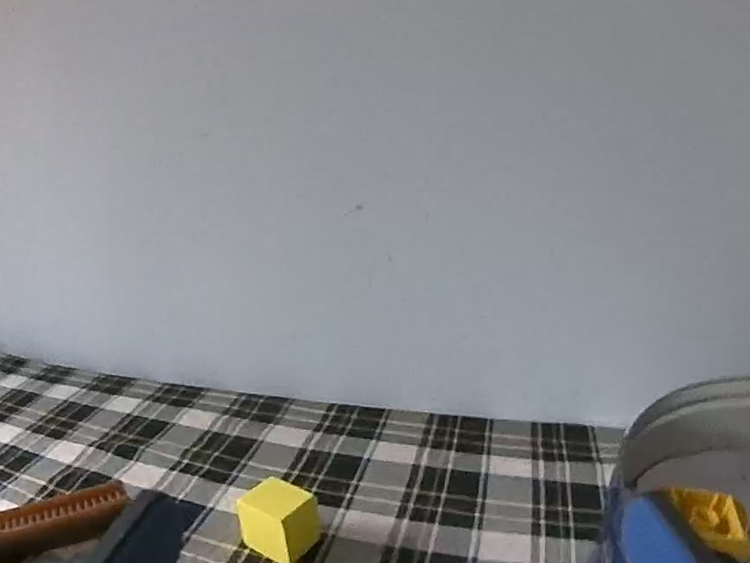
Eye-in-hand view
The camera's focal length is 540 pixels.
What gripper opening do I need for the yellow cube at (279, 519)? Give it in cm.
4.0 cm or so.
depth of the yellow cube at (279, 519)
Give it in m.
Its depth is about 0.217 m.
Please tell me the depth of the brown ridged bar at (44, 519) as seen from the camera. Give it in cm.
21.5 cm or so.
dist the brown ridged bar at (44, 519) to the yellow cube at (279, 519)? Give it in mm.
Looks like 127 mm.
